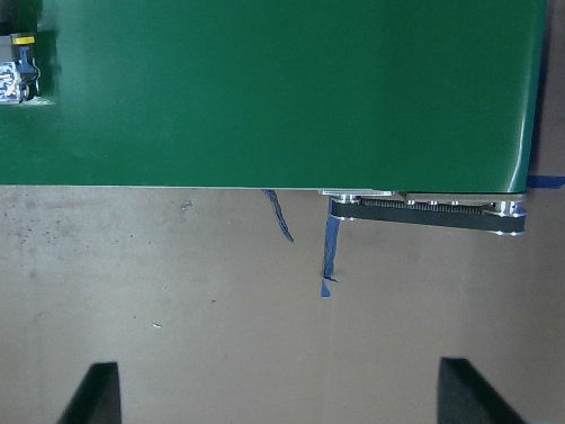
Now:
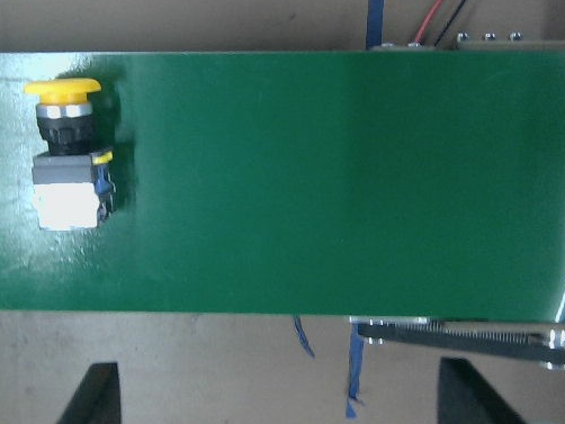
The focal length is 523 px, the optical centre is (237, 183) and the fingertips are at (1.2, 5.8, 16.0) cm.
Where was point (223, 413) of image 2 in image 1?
[210, 293]
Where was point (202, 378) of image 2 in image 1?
[191, 262]
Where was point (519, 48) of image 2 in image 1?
out of view
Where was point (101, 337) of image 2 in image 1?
[99, 226]
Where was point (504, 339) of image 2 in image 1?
[459, 211]
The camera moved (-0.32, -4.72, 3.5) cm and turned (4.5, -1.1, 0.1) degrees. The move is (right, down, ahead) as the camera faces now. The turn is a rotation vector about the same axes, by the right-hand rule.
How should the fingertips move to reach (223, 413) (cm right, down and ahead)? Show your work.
In image 1: (210, 293)
Lens distortion: small
Without the rotation = (210, 293) rotated by (-4.5, 1.1, -0.1) degrees = (220, 337)
Parallax in y = 337 − 413 = -76 px
Pixels from centre = 337 − 183 = 154 px
Depth = (focal length × move down − pixels from centre × move ahead) / parallax = (523 × (-4.72) − 154 × 3.5) / (-76) = (-2468.56 − 539) / (-76) = -3007.56 / (-76) = 39.6 cm
Right of the camera = (x − centre x) × depth / focal length = (223 − 237) × 39.6 / 523 = -1.1 cm
Down from the camera = (y − centre y) × depth / focal length = (413 − 183) × 39.6 / 523 = 17.4 cm
Offset = (right, down, depth) − fingertips = (-1.1, 17.4, 39.6) − (1.2, 5.8, 16.0) = (-2.3, 11.6, 23.6) cm
Is that point where the fingertips would close? no
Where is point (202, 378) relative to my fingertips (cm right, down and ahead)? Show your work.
In image 1: (191, 262)
Lens distortion: small
Without the rotation = (191, 262) rotated by (-4.5, 1.1, -0.1) degrees = (201, 305)
Parallax in y = 305 − 378 = -73 px
Pixels from centre = 305 − 183 = 122 px
Depth = (focal length × move down − pixels from centre × move ahead) / parallax = (523 × (-4.72) − 122 × 3.5) / (-73) = (-2468.56 − 427) / (-73) = -2895.56 / (-73) = 39.7 cm
Right of the camera = (x − centre x) × depth / focal length = (202 − 237) × 39.7 / 523 = -2.7 cm
Down from the camera = (y − centre y) × depth / focal length = (378 − 183) × 39.7 / 523 = 14.8 cm
Offset = (right, down, depth) − fingertips = (-2.7, 14.8, 39.7) − (1.2, 5.8, 16.0) = (-3.9, 9.0, 23.7) cm
Is that point where the fingertips would close? no
